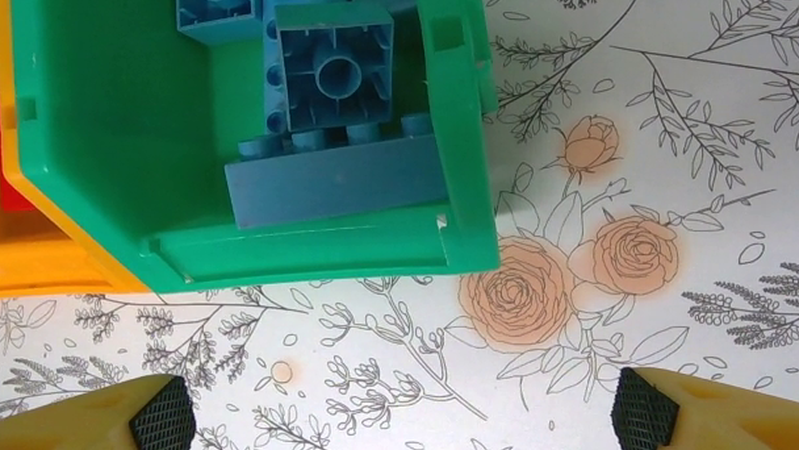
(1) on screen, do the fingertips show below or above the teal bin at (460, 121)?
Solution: Below
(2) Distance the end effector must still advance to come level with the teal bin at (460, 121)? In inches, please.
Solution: About 1.5 inches
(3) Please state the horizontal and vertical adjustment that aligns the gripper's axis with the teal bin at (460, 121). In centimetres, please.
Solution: 1.3 centimetres to the right; 4.0 centimetres up
